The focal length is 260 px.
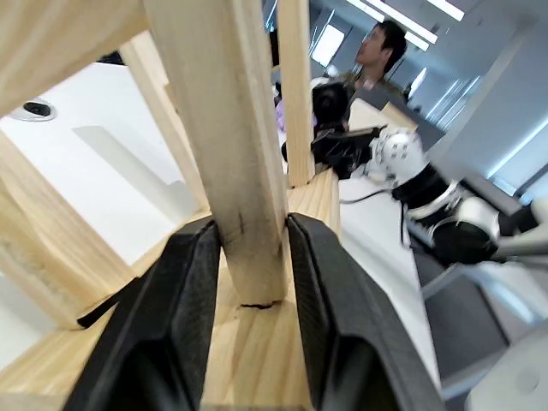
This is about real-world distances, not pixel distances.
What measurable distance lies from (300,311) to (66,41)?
0.121m

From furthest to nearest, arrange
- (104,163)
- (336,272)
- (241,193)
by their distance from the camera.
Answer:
(104,163)
(241,193)
(336,272)

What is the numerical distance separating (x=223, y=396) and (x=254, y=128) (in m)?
0.079

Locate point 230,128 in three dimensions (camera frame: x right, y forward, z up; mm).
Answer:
(-12, 75, 25)

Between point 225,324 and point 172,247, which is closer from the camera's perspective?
point 172,247

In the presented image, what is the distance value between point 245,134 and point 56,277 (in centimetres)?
12.2

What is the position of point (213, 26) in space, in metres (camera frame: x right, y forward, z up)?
(-0.014, 0.064, 0.047)

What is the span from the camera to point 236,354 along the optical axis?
88 millimetres

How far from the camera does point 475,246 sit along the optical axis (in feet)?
1.102

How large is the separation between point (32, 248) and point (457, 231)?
0.422 meters

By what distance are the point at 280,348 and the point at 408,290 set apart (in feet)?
1.367

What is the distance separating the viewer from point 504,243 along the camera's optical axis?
34.6 centimetres

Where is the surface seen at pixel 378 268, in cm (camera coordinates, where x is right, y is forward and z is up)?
(18.2, 43.5, -9.0)

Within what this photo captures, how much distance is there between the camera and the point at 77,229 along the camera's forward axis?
5.65 inches

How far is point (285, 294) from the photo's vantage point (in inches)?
4.29

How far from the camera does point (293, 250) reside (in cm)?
8.6

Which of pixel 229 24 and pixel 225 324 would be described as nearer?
pixel 229 24

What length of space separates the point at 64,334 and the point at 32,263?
0.037 metres

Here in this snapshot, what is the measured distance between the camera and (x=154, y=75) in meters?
0.243

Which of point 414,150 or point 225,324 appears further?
point 414,150

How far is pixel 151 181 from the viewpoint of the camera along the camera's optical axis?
12.36 inches

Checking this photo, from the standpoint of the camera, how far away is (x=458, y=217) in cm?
34.7

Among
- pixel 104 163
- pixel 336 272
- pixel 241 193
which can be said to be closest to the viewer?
pixel 336 272
